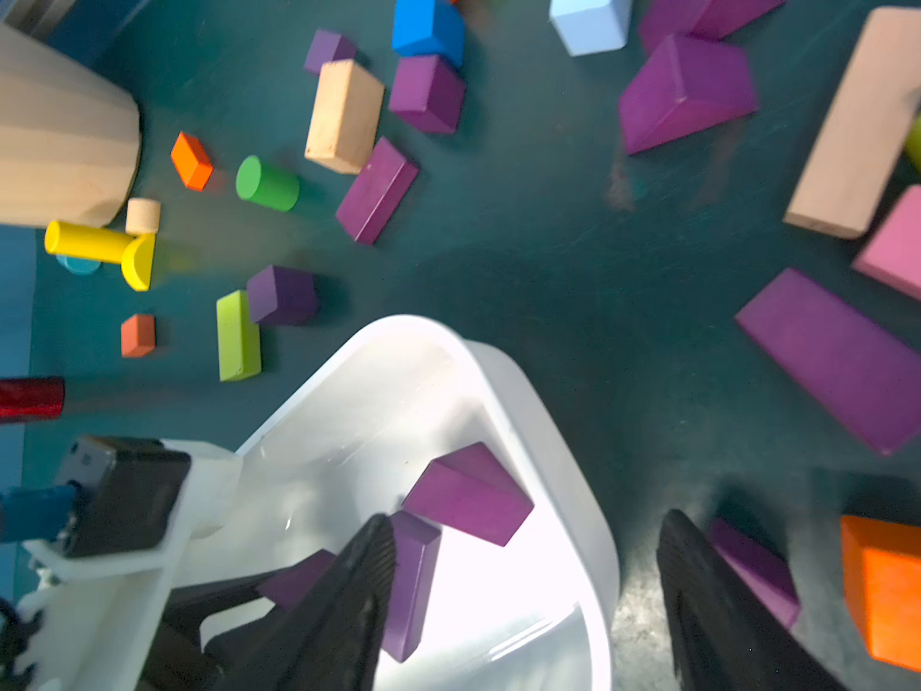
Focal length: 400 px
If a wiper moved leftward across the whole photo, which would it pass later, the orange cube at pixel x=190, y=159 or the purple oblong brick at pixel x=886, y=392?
the orange cube
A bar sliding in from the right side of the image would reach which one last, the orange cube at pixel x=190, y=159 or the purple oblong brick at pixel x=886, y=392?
the orange cube
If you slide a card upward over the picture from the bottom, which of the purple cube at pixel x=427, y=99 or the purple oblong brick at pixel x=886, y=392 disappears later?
the purple cube
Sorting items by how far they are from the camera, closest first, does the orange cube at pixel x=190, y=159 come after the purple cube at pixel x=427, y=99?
yes
